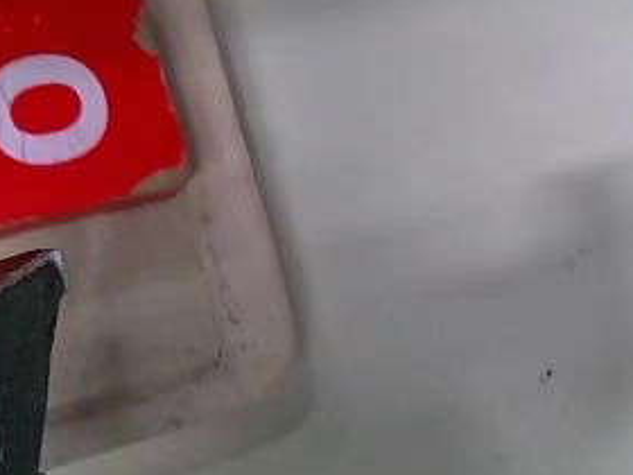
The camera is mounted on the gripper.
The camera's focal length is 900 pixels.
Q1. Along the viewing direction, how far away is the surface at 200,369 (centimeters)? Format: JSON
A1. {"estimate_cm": 11.4}

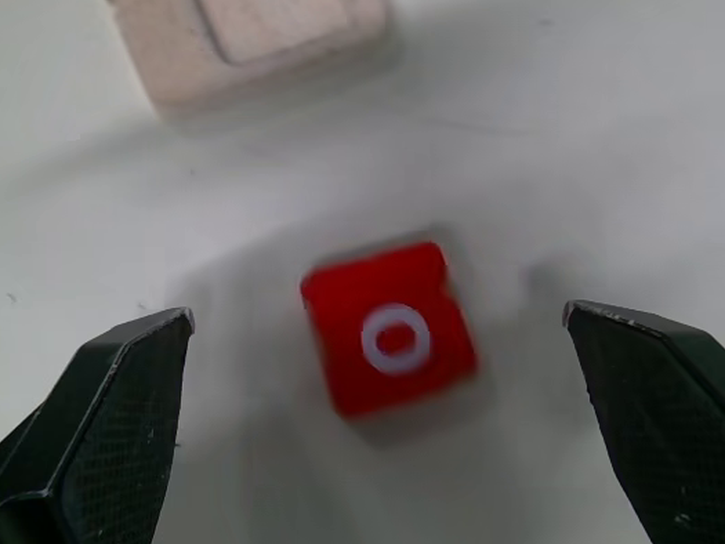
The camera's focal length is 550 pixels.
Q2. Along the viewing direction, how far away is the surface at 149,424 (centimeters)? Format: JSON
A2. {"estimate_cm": 7.7}

